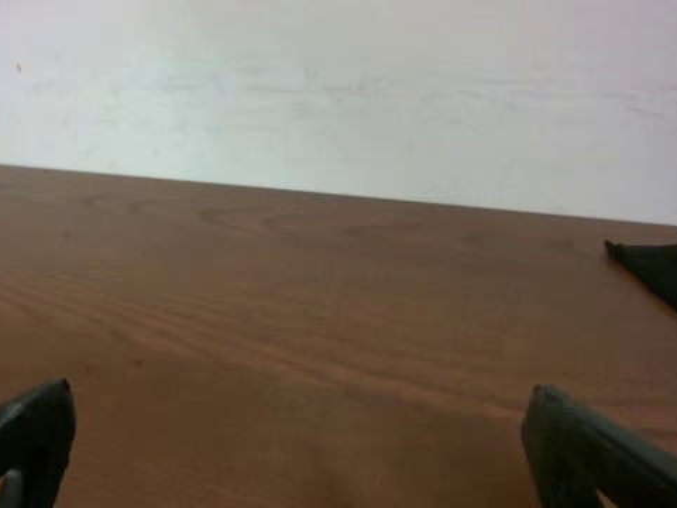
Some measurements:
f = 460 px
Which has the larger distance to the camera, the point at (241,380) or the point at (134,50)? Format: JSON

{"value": "point at (134,50)"}

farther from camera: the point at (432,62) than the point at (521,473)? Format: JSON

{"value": true}

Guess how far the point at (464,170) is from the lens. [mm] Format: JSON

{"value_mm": 584}

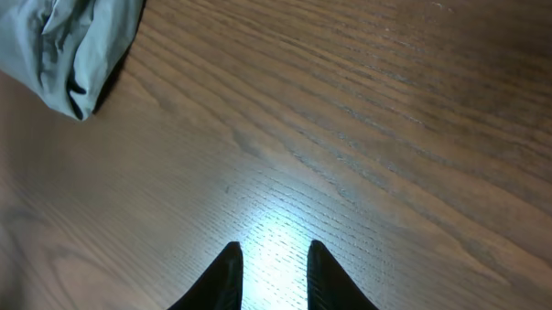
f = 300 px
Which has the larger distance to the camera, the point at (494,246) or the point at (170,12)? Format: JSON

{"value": "point at (170,12)"}

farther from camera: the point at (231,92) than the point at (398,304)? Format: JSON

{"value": true}

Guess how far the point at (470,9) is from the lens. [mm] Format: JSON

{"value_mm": 179}

